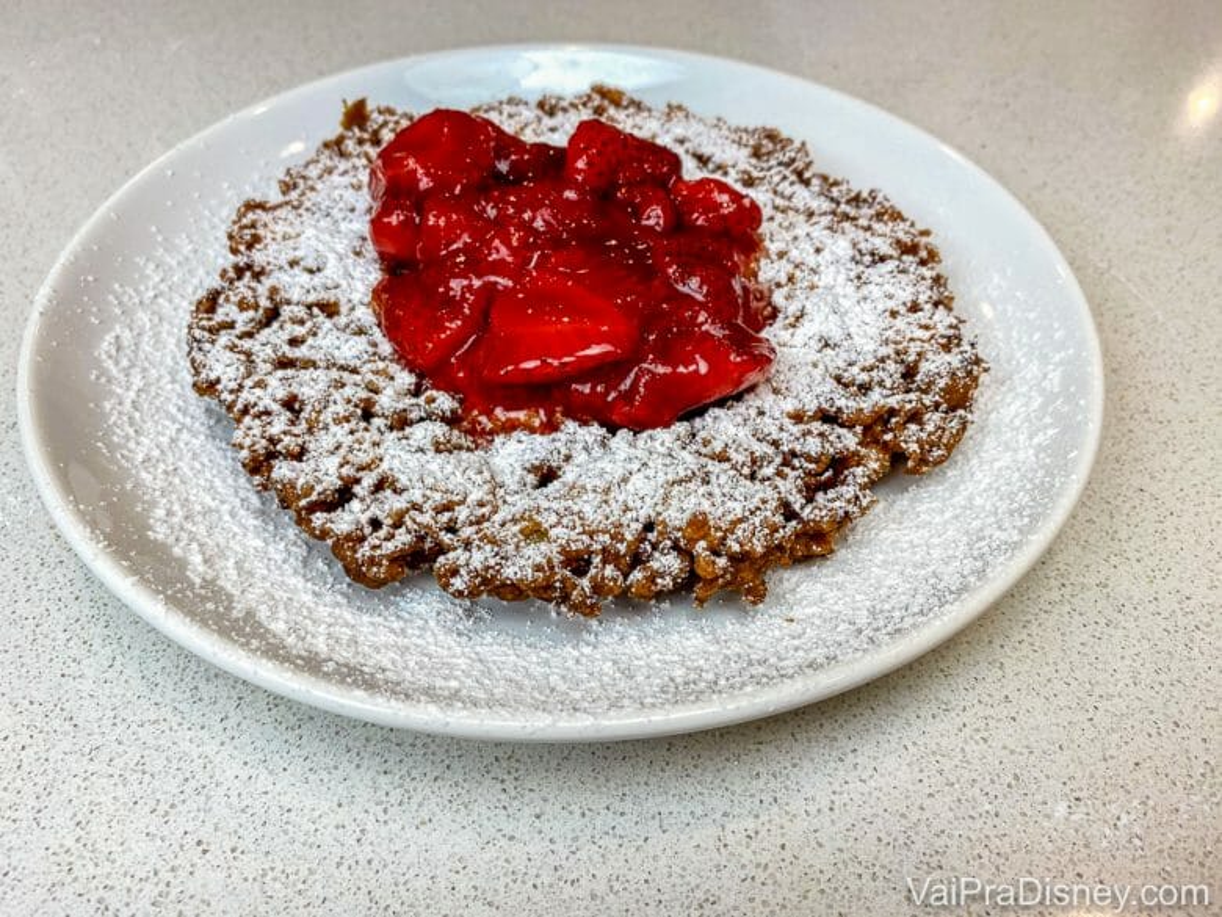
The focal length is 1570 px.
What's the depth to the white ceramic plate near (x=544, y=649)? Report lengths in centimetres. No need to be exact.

That's 34 cm.

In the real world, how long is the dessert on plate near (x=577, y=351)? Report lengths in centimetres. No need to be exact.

Approximately 19 cm.

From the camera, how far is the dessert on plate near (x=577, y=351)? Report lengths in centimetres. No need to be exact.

The camera is 36 cm from the dessert on plate near (x=577, y=351).

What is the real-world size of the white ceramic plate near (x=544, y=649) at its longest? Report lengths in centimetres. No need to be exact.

25 cm, roughly.

